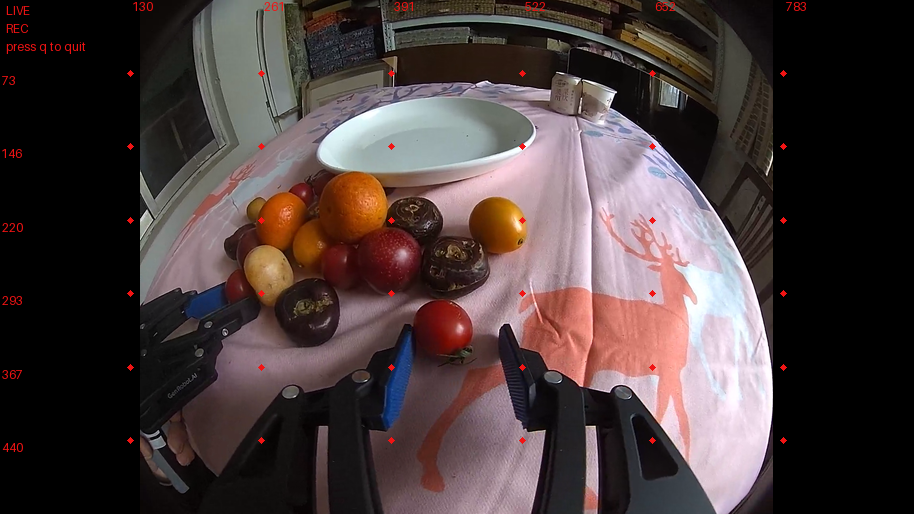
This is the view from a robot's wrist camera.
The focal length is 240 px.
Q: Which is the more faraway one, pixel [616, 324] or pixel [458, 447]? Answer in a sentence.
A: Comparing pixel [458, 447] and pixel [616, 324], the more distant object is pixel [616, 324].
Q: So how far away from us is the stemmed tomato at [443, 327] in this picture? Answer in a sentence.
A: The range from the camera to the stemmed tomato at [443, 327] is 11.1 centimeters.
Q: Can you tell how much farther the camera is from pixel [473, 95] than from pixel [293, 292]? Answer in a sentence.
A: The range offset of pixel [473, 95] beyond pixel [293, 292] is 32.8 centimeters.
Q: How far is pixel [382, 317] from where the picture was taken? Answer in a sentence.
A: The camera depth at pixel [382, 317] is 13.6 centimeters.
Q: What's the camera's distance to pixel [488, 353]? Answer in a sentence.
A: The range from the camera to pixel [488, 353] is 12.0 centimeters.
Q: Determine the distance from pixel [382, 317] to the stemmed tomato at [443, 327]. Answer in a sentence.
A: A straight line from pixel [382, 317] to the stemmed tomato at [443, 327] would be 4.5 centimeters long.
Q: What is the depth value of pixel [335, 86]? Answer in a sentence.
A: The camera sees pixel [335, 86] at a depth of 97.3 centimeters.
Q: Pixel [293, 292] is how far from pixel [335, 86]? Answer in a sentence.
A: Pixel [335, 86] and pixel [293, 292] are 149.8 centimeters apart.
